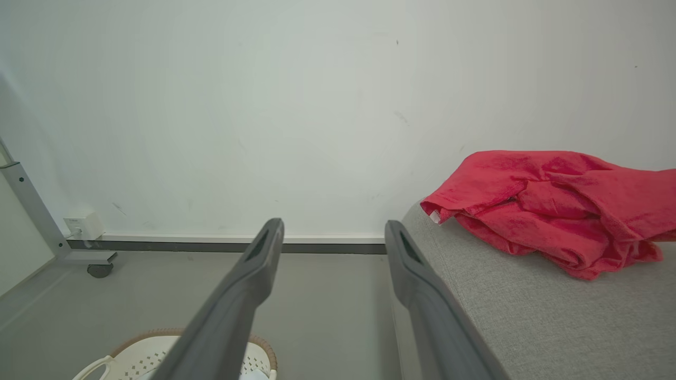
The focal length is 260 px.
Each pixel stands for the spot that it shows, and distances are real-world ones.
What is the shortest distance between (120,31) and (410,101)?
0.709 m

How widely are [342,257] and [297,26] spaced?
0.638m

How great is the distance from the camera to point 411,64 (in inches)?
22.65

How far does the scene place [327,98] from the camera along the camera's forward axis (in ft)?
2.052

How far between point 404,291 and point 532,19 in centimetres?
71.9

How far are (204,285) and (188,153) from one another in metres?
0.386

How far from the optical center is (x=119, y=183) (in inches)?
31.15

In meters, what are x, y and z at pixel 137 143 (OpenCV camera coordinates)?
(-0.564, -0.190, 0.720)

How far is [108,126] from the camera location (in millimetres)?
702

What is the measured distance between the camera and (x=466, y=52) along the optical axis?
1.816 feet

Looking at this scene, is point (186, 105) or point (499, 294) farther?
point (186, 105)

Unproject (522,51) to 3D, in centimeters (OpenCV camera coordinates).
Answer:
(41.0, -34.7, 54.2)

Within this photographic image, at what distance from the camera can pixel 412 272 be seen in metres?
0.080

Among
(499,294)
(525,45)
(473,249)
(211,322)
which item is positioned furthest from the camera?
(525,45)

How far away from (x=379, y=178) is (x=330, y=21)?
1.258ft

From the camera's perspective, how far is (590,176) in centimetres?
23.7

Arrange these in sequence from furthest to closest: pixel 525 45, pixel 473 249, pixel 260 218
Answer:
pixel 260 218, pixel 525 45, pixel 473 249

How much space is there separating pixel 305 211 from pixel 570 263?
0.638m

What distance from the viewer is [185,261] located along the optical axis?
85.9 centimetres

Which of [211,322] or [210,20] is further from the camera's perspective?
[210,20]

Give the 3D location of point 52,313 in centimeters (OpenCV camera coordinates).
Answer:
(-79.8, 29.2, 67.9)

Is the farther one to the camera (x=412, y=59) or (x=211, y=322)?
(x=412, y=59)

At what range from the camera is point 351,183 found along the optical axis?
73.4 centimetres
